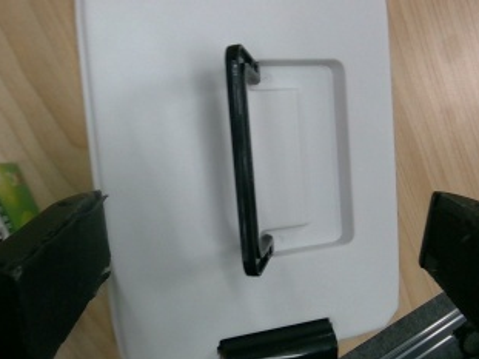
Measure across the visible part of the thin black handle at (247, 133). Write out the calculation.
Physical size ~ 10.4 cm
Edge pixels: (240, 44), (259, 275)
Size in pixels = sqrt((259 - 240)**2 + (275 - 44)**2) = 232 px
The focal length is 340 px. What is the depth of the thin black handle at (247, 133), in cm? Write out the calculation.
Depth = focal length * physical size / size in pixels = 340 * 10.4 / 232 = 15.2 cm
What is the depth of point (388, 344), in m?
1.014
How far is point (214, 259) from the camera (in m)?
0.185
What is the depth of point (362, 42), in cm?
19.8
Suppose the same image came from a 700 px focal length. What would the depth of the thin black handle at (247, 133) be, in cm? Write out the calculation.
Depth = focal length * physical size / size in pixels = 700 * 10.4 / 232 = 31.4 cm
